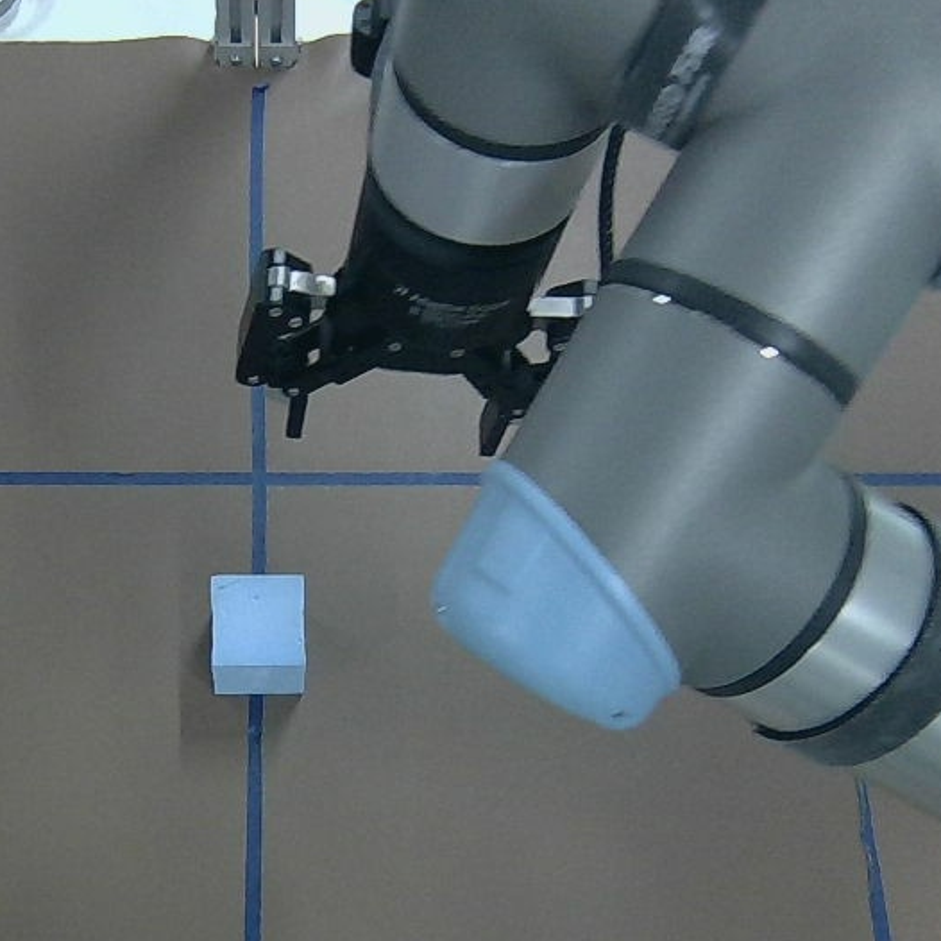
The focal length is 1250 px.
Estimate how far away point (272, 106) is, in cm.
101.7
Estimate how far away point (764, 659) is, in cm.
34.6
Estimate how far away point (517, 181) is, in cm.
39.1
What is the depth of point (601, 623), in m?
0.328
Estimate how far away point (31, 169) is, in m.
0.991
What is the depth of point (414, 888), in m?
0.795
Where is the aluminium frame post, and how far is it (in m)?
(254, 25), 0.992 m
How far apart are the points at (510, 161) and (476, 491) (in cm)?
52.1
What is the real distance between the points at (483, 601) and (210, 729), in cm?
50.8
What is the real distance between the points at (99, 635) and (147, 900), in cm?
18.3
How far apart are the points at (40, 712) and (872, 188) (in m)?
0.631
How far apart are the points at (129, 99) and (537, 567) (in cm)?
82.8
